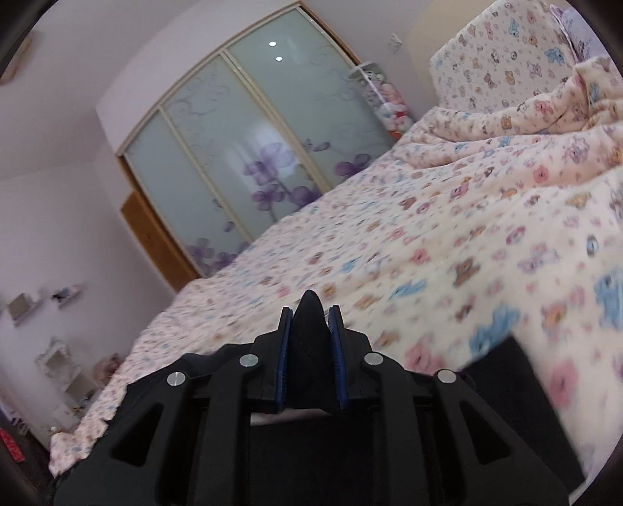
the point at (x=485, y=292) distance from lens:
0.17 m
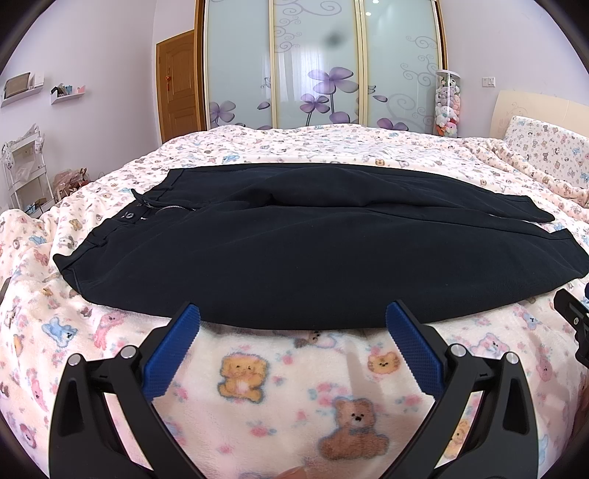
the point at (x=444, y=188) distance from lens:
0.36 m
